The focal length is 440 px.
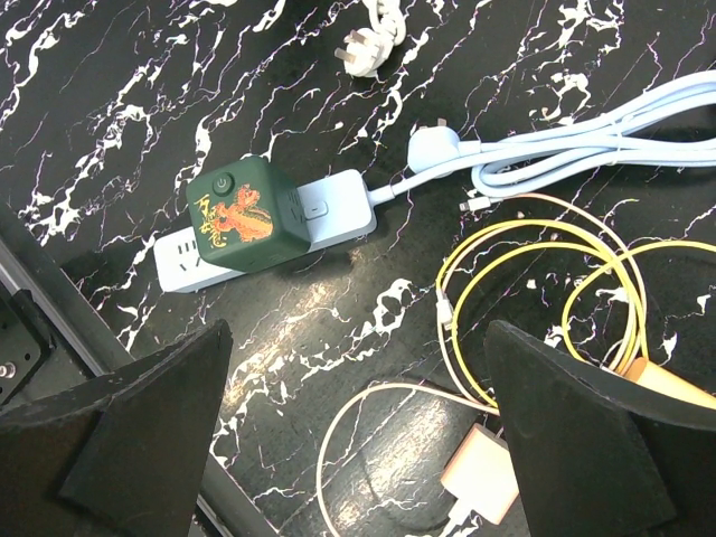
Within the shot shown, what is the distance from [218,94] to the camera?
14.82 inches

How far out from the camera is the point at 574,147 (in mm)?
274

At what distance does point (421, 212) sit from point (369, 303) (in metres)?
0.077

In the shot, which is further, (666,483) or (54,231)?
(54,231)

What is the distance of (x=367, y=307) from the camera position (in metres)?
0.324

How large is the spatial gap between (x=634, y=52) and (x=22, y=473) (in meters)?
0.382

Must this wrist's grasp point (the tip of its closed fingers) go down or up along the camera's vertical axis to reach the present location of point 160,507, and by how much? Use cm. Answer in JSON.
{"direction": "down", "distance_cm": 3.3}

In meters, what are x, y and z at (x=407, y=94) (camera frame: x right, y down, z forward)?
(0.035, -0.137, 0.336)

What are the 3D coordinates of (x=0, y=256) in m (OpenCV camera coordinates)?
(-0.342, -0.016, 0.410)

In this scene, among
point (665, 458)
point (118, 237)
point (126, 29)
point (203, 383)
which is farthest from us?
point (126, 29)

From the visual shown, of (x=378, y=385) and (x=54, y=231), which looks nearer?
(x=378, y=385)

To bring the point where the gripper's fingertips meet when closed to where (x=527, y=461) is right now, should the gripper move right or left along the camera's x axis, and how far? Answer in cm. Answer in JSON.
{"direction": "right", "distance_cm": 4.4}

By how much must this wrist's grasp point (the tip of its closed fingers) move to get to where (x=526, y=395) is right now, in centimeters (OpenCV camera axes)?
(4.4, 1.2, -3.7)

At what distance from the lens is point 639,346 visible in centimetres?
27.6

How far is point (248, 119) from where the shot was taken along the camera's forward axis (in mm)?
367

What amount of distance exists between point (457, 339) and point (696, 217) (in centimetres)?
17.2

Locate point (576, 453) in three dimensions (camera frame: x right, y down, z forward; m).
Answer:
(0.042, 0.036, 0.086)

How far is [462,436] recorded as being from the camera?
297 millimetres

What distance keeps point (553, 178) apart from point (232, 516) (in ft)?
1.107

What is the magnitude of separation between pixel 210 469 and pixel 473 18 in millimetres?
403

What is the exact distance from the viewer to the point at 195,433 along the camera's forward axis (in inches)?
4.60

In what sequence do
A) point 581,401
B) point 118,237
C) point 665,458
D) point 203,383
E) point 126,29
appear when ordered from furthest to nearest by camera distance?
point 126,29
point 118,237
point 203,383
point 581,401
point 665,458

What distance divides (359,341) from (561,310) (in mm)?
140

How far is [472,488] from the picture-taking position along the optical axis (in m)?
0.268

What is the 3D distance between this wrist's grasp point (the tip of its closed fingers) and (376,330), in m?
0.173

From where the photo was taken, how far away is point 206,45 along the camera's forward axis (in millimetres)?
386

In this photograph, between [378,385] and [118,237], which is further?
[118,237]
